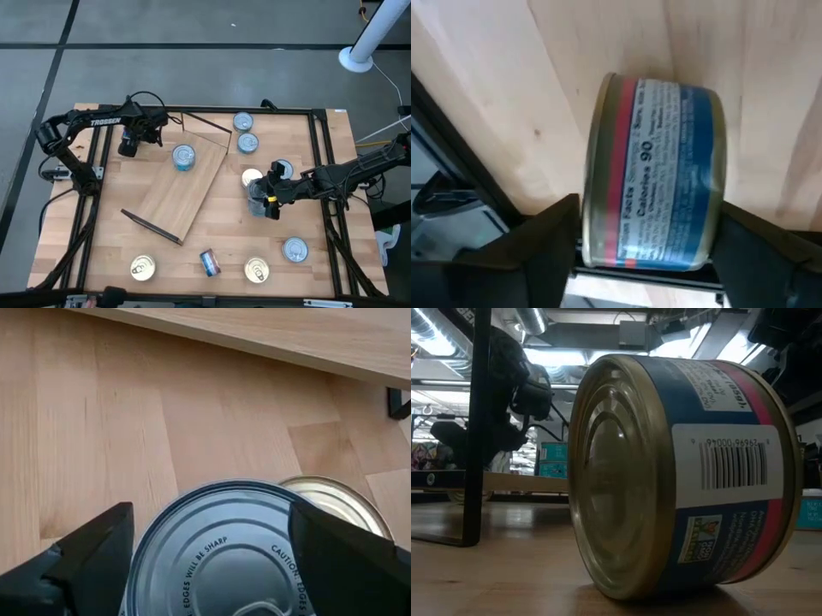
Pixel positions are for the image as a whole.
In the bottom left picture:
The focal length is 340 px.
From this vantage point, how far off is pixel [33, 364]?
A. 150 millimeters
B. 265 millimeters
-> B. 265 millimeters
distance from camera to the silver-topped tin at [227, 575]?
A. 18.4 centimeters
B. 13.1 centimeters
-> B. 13.1 centimeters
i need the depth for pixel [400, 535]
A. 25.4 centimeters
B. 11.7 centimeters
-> A. 25.4 centimeters
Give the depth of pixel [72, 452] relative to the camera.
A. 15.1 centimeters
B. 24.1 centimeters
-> B. 24.1 centimeters
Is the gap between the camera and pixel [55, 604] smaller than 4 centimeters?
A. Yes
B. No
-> B. No
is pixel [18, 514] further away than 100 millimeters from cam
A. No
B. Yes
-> B. Yes
